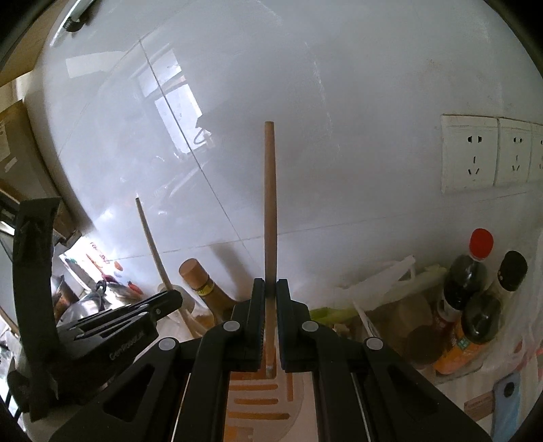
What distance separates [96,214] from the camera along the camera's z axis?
32.3 centimetres

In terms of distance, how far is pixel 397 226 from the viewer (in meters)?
0.21

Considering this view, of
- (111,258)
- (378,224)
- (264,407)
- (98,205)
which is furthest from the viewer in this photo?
(111,258)

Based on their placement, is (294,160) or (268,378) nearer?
(268,378)

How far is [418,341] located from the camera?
0.19m

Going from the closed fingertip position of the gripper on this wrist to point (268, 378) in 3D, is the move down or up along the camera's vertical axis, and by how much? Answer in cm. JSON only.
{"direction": "down", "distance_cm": 9.2}

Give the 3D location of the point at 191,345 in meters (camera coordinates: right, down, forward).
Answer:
(-0.030, 0.043, 0.068)

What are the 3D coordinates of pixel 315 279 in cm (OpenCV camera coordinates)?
(6.3, 6.8, 29.3)

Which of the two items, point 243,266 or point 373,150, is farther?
point 243,266

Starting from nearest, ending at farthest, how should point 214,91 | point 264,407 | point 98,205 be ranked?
point 264,407 → point 214,91 → point 98,205

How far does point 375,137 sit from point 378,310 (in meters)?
0.23

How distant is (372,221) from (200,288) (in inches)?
9.17

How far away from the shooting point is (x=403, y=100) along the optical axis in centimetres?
12.8

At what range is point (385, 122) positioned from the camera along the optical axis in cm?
14.6

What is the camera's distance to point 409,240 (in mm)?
214

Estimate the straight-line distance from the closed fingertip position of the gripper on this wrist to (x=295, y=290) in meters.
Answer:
0.20

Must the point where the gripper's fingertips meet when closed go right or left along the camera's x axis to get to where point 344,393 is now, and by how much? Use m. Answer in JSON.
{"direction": "right", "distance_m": 0.018}

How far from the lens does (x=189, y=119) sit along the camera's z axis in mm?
180

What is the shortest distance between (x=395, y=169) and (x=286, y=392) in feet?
0.73

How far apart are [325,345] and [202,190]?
0.715 feet

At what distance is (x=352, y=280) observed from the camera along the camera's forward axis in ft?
0.91

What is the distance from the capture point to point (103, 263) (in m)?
0.47

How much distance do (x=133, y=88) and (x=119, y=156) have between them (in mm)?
103

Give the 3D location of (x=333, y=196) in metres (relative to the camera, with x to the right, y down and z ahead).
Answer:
(0.064, -0.037, 0.206)

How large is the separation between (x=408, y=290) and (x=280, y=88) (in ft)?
0.92

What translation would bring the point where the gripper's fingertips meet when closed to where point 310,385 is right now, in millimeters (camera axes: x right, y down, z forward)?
(30, 87, 5)

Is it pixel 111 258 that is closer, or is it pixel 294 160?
pixel 294 160
